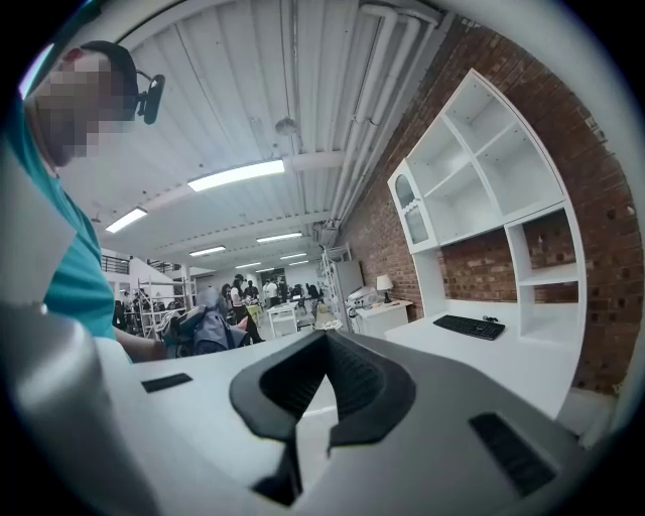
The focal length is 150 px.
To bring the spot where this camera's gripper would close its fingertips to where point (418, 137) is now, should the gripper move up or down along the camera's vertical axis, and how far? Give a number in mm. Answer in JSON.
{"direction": "up", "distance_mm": 1068}

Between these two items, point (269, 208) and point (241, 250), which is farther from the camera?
point (241, 250)

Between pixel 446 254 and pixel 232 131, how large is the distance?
2.343 meters

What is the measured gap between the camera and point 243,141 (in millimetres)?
1355

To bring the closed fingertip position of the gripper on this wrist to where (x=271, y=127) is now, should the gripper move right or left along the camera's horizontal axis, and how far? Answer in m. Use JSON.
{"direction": "left", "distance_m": 0.569}

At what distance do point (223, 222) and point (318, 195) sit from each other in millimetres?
2297

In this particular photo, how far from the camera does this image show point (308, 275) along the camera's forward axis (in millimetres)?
4860

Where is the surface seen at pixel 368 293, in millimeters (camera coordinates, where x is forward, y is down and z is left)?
(1925, 479, -565)

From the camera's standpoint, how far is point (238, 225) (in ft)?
11.299

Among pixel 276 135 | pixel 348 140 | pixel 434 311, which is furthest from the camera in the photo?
pixel 348 140

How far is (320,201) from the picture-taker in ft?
10.484

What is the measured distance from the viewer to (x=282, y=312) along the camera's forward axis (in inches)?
123.53

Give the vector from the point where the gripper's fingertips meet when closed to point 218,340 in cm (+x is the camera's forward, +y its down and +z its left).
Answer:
(12.5, 10.4, 19.5)

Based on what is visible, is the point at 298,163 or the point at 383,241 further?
the point at 383,241

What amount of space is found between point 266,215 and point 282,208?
450 millimetres

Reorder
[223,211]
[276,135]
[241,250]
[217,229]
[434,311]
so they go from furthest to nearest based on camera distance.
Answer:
[241,250], [217,229], [223,211], [276,135], [434,311]

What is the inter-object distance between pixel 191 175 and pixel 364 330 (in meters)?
3.057

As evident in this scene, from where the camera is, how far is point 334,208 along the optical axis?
9.178 feet

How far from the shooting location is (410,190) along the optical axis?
36.16 inches

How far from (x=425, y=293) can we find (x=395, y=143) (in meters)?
1.486

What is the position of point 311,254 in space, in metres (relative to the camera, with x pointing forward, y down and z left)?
(4.783, -0.091, 0.424)

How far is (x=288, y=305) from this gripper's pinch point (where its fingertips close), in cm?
321.7

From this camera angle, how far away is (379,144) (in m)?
1.381

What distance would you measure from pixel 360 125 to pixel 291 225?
281.8cm

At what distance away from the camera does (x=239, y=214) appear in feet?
9.774

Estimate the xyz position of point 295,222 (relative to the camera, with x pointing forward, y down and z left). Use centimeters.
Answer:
(364.7, -86.6, 72.6)

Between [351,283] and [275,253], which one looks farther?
[275,253]
